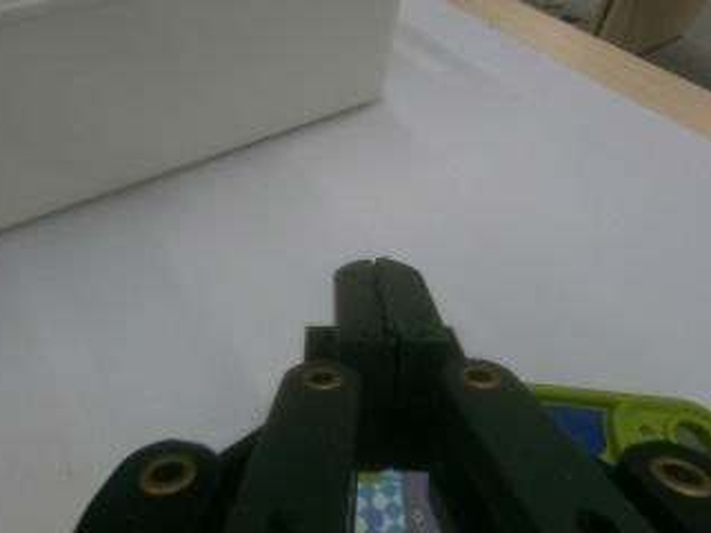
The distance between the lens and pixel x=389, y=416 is 75 mm.
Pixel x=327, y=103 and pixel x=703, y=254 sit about 202 mm from each other.
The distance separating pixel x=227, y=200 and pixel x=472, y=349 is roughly 137 mm.
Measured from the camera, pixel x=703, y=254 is 234 mm away.
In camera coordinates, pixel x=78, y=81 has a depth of 188 mm.
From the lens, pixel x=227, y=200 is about 241 mm away.
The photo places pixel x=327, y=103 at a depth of 271 mm.
